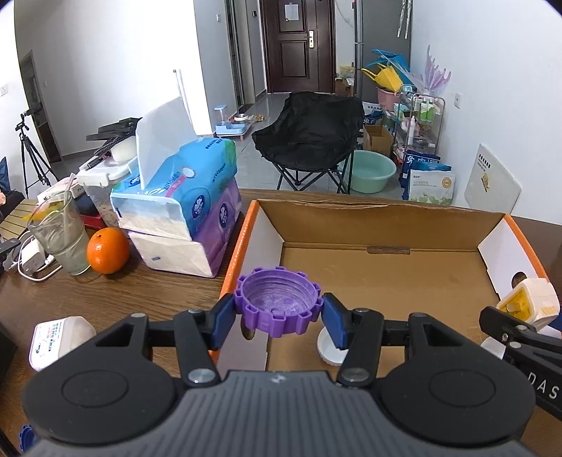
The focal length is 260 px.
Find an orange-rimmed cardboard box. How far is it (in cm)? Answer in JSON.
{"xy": [397, 259], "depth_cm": 29.7}
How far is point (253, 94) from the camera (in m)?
3.432
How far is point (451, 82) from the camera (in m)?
1.203
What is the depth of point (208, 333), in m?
0.097
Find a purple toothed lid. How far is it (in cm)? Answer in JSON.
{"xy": [276, 300], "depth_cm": 15.6}
